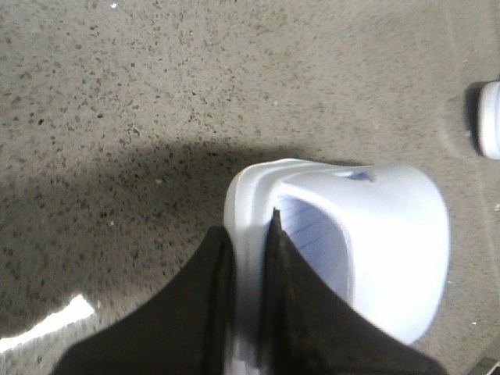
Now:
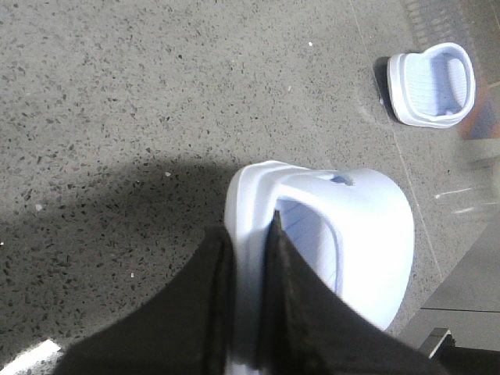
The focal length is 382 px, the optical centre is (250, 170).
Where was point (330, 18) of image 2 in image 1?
[425, 43]
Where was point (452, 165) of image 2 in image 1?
out of view
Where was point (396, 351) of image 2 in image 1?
on the gripper
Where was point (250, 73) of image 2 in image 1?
[339, 112]
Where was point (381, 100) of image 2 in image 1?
[468, 132]
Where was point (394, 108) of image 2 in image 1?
[481, 141]
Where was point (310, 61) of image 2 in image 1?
[400, 93]
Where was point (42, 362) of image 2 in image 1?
out of view
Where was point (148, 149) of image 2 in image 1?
hidden
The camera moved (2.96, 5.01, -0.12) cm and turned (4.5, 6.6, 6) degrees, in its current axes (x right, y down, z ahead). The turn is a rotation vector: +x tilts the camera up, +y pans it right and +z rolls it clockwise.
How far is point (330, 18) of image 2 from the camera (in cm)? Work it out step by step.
Match in image 1: (425, 43)
Lens distortion: small
Without the rotation = (425, 43) rotated by (-4.5, -6.6, -6) degrees = (359, 66)
Shift in y = 66 − 18 = 48 px
Pixels from centre = 66 − 170 = -104 px
Depth = (focal length × move down − pixels from centre × move ahead) ÷ shift = (382 × 5.01 − (-104) × (-0.12)) ÷ 48 = (1913.82 − 12.48) ÷ 48 = 1901.34 ÷ 48 = 39.6 cm
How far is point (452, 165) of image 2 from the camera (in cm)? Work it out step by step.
Match in image 1: out of view, so can't triangulate
Depth ≈ 52.8 cm
